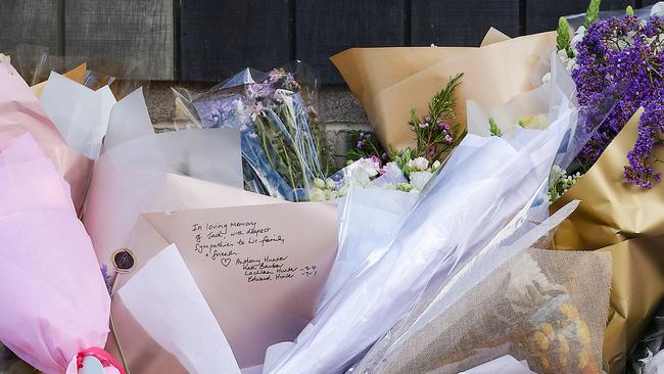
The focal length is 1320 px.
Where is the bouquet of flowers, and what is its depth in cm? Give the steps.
Location: (268, 128)
Endpoints: (225, 83), (319, 179)
Size in the image = sqrt((319 - 225)^2 + (179 - 83)^2) = 134 px
Physical size: about 20.2 cm
Distance = focal length * physical size / size in the image = 1320 * 20.2 / 134 = 199.0 cm
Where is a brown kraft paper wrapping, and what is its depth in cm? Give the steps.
Location: (431, 74)
Endpoints: (353, 92), (552, 49)
Size in the image = sqrt((552 - 353)^2 + (92 - 49)^2) = 204 px
Physical size: about 32.5 cm
Distance = focal length * physical size / size in the image = 1320 * 32.5 / 204 = 210.3 cm
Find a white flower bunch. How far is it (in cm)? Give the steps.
Location: (377, 177)
Endpoints: (312, 188), (441, 166)
Size in the image = sqrt((441 - 312)^2 + (188 - 166)^2) = 131 px
Physical size: about 19.4 cm
Distance = focal length * physical size / size in the image = 1320 * 19.4 / 131 = 195.5 cm
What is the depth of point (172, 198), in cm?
168.3
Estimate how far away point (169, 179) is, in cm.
169.0
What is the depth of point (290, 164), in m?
1.952
